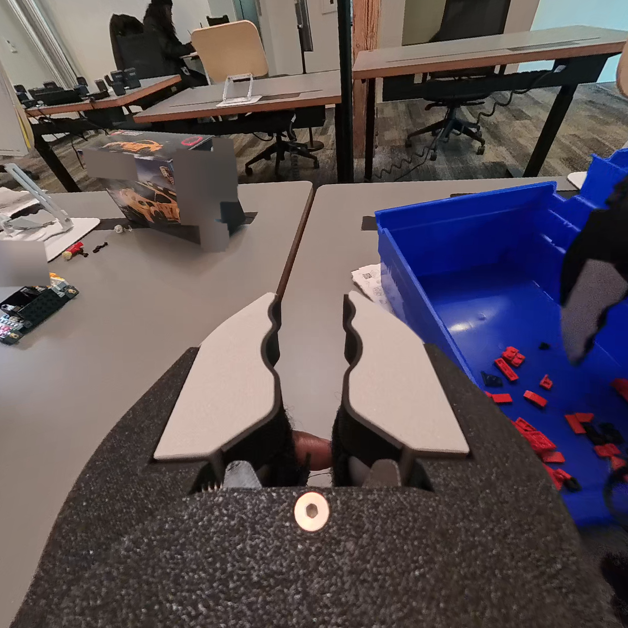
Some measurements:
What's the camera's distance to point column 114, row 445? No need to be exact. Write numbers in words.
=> six centimetres
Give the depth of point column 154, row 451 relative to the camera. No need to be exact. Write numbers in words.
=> six centimetres
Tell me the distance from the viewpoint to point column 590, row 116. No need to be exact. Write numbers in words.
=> two hundred seventy-three centimetres
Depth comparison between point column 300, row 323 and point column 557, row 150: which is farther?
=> point column 557, row 150
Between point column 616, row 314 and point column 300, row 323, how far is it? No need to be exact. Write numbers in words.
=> thirty-two centimetres
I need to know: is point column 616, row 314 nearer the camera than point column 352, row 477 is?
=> no
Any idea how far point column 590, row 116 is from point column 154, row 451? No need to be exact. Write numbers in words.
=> four hundred twenty-three centimetres
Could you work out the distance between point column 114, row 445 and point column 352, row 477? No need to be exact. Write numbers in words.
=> twenty-one centimetres
